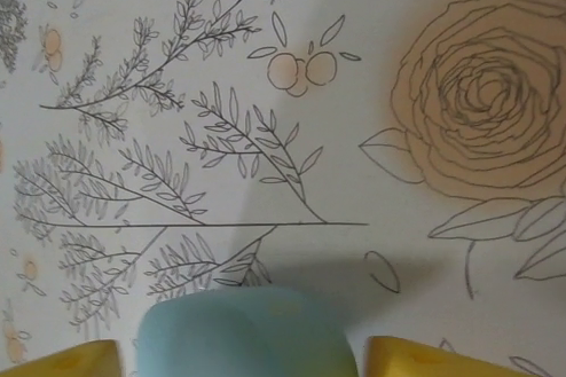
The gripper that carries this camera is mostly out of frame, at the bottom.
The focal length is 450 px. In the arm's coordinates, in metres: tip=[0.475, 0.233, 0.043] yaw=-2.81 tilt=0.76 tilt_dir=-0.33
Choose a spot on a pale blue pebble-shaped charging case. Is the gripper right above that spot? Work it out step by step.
Pale blue pebble-shaped charging case: at (252, 375)
Where the gripper would land: (245, 361)
Gap right in the image ≈ 0.005 m
Gap up in the image ≈ -0.001 m
Image right, in the arm's axes = (cos(yaw), sin(yaw)) = (cos(-2.81), sin(-2.81)) = (-0.946, -0.326)
Image up, in the arm's axes = (-sin(yaw), cos(yaw)) = (0.326, -0.946)
Move = gap right × image right + gap up × image up = 0.005 × (-0.946, -0.326) + (-0.001) × (0.326, -0.946) = (-0.005, -0.001) m
Goal = tip + move = (0.475, 0.233) + (-0.005, -0.001) = (0.470, 0.232) m
Length of the move = √((-0.005)² + (-0.001)²) = 0.005 m
Lined up (within 0.02 m)? 0.005 < 0.02, so yes
